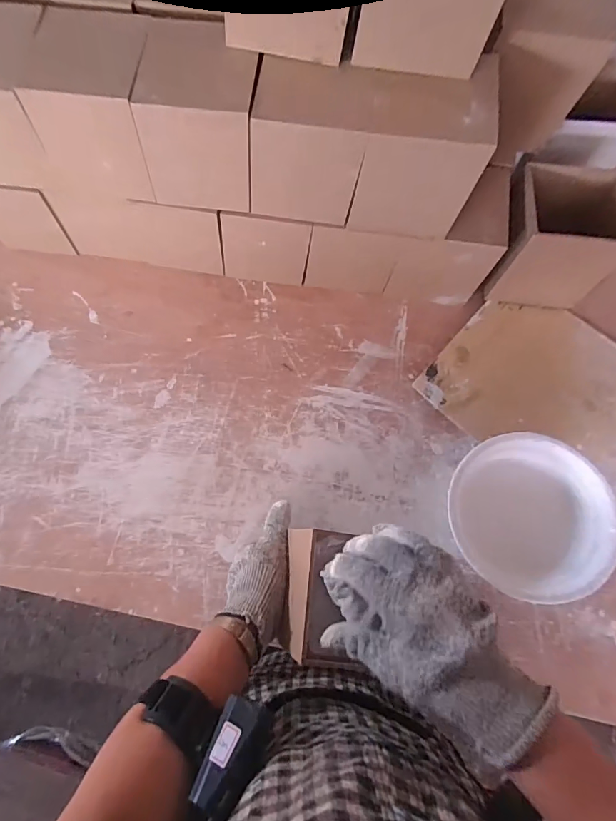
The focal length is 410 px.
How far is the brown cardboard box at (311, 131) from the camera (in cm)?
42.2
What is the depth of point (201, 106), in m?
0.369
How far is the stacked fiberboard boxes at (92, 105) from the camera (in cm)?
43.4
